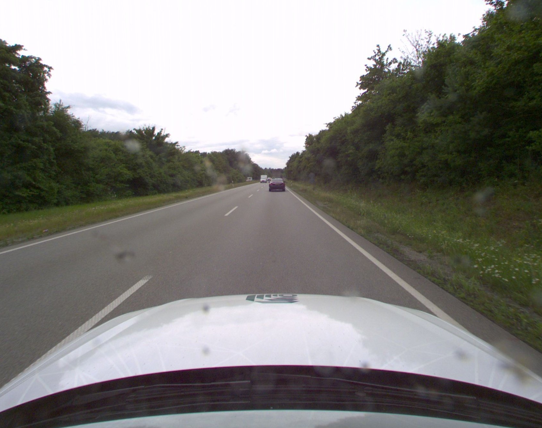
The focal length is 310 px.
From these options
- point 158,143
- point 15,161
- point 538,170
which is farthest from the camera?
point 158,143

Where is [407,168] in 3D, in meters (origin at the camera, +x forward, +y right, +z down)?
(15.90, 6.95, -2.32)

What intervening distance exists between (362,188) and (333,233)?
18.5 metres

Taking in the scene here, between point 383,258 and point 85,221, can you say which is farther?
point 85,221

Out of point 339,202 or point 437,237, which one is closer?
point 437,237

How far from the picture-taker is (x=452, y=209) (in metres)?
11.3

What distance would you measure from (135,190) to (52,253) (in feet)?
109

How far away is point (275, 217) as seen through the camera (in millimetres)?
12024

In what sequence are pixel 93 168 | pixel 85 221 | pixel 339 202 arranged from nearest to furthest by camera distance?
pixel 85 221 → pixel 339 202 → pixel 93 168

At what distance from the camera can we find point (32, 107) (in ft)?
68.7

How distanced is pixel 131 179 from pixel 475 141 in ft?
103

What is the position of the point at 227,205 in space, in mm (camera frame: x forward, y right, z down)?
(17729, -2464, -541)

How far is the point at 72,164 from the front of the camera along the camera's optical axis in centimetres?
2702

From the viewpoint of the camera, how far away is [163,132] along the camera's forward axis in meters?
55.0

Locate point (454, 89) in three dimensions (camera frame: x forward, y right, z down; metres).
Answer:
(11.15, 6.77, -4.55)

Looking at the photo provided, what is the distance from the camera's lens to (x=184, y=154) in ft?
221

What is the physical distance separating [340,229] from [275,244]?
2.69 m

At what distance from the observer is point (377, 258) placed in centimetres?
592

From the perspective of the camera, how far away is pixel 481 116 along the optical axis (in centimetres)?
1029

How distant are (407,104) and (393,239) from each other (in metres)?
11.6

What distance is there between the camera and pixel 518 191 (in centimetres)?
960

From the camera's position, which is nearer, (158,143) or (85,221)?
(85,221)

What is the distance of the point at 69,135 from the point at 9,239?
21.2 metres
